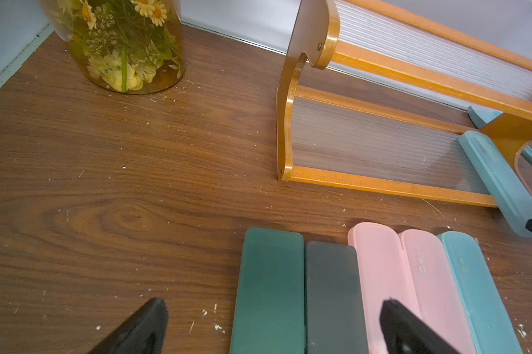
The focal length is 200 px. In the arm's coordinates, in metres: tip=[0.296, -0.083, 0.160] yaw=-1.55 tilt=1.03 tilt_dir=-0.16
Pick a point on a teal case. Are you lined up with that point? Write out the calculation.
Teal case: pixel (268, 320)
Going straight down, the gripper lands at: (243, 310)
Offset right in the image ~ 0.027 m
Offset up in the image ~ -0.009 m
Image right, in the arm's axes = (cos(yaw), sin(yaw)) = (cos(-1.55), sin(-1.55)) = (0.021, -1.000)
Image up, in the arm's axes = (-sin(yaw), cos(yaw)) = (1.000, 0.021)
Move = offset right * image right + offset up * image up = 0.027 * (0.021, -1.000) + (-0.009) * (1.000, 0.021) = (-0.008, -0.027) m
Goal = tip + move = (0.296, -0.083) + (-0.008, -0.027) = (0.288, -0.110) m
Distance to move = sqrt((-0.008)**2 + (-0.027)**2) = 0.028 m
Lined up (within 0.02 m)? 0.028 >= 0.02, so no
